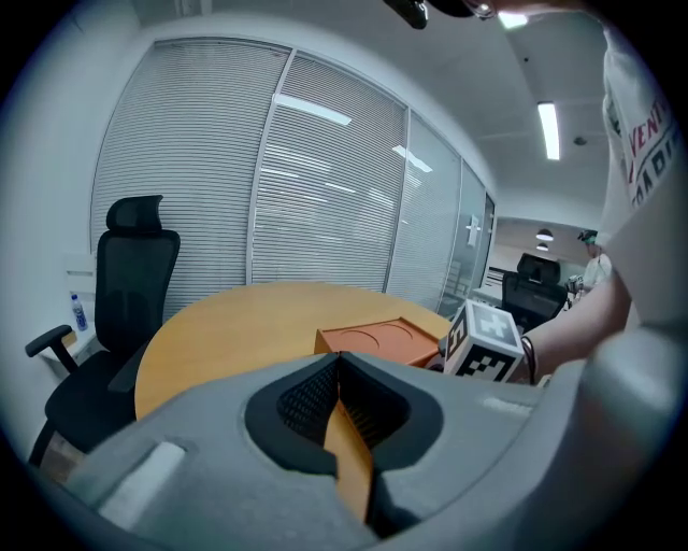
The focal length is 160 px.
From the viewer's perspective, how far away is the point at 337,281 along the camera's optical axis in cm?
118.3

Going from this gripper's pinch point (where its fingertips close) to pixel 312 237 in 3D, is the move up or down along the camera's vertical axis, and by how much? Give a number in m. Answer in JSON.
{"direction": "up", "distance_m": 0.286}

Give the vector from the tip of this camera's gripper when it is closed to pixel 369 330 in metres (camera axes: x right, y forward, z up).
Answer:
(0.052, 0.249, -0.079)

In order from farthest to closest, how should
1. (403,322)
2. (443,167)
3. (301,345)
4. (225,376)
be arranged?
(443,167), (403,322), (301,345), (225,376)

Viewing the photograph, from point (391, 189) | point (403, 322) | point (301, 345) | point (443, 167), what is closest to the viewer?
point (301, 345)

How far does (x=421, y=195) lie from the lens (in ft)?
4.63

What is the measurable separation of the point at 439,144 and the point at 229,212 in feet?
7.08

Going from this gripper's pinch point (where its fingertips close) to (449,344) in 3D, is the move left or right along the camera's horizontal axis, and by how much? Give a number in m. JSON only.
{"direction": "right", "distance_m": 0.116}

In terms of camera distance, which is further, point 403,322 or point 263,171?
point 263,171

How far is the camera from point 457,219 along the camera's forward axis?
6.030 ft

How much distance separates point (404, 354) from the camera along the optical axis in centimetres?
28.5

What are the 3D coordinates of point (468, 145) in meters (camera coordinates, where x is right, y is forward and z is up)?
(1.925, 1.735, 1.973)

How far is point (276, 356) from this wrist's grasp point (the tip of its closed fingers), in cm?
28.8

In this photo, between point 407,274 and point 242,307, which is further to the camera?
point 407,274

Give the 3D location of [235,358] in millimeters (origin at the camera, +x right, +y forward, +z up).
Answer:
(-223, 278, -178)

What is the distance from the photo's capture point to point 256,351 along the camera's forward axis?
0.32 m

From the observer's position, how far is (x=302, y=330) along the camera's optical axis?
43.8cm

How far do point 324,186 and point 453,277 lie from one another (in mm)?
2152

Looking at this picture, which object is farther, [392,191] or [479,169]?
[479,169]

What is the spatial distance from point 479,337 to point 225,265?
1054mm

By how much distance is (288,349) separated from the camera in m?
0.35

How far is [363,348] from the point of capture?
29.4 centimetres

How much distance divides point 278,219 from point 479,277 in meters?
3.84

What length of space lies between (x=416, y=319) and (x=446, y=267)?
5.666ft

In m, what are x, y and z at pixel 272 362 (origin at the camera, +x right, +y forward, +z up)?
(-0.147, 0.298, -0.185)

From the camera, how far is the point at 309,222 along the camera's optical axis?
0.98 metres

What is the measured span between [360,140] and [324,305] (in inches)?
46.44
